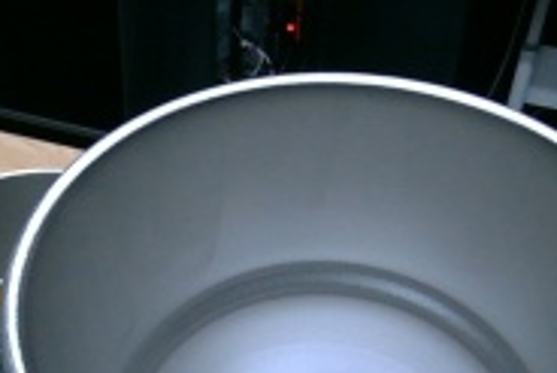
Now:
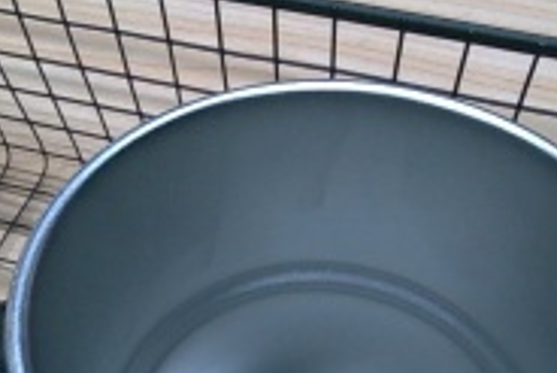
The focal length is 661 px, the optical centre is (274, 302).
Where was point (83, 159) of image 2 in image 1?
hidden
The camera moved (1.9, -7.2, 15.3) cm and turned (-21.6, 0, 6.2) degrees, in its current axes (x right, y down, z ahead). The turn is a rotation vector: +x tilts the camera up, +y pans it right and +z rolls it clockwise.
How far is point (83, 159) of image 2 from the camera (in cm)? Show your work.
Match in image 1: hidden, so can't triangulate
Depth by eye ≈ 20.8 cm
